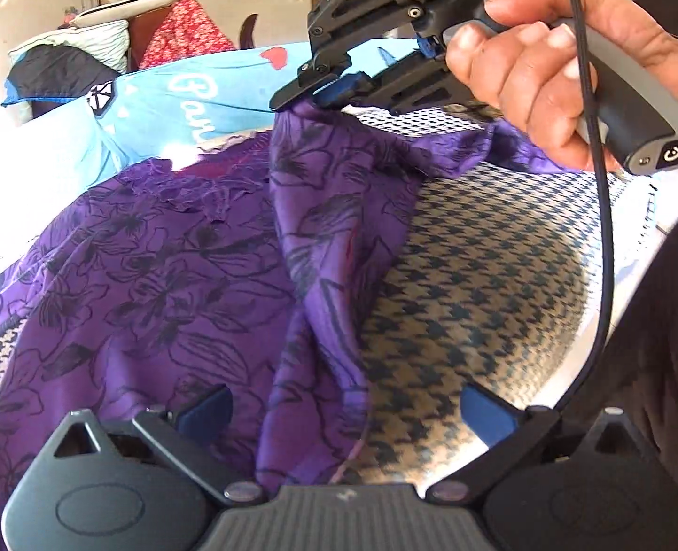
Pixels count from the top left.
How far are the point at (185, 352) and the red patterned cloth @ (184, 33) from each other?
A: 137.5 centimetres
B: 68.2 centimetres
A
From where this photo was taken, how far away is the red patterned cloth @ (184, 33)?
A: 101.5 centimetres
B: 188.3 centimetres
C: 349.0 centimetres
A
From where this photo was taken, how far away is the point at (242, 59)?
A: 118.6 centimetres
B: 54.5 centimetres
B
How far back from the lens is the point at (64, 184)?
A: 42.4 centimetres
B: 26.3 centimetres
A
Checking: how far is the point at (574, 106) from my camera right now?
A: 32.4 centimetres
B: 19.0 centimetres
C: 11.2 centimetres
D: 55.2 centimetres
C
